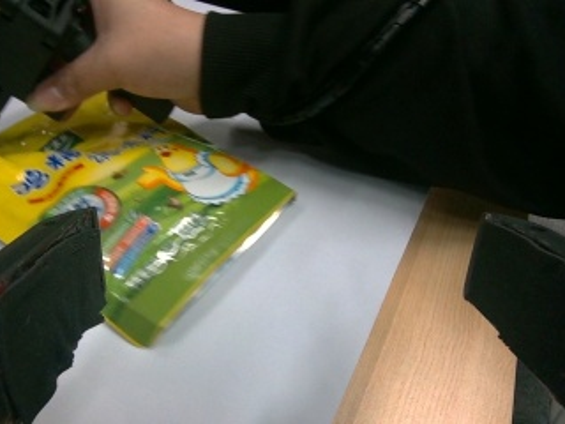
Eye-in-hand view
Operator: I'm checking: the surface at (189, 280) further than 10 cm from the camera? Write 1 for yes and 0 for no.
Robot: 1
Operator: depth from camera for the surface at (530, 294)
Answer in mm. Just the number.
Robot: 79
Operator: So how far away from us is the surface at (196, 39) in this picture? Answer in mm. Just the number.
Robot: 220
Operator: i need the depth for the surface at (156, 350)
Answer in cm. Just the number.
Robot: 17.1
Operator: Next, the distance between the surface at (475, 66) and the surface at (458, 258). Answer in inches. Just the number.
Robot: 5.0
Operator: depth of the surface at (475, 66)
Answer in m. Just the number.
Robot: 0.204
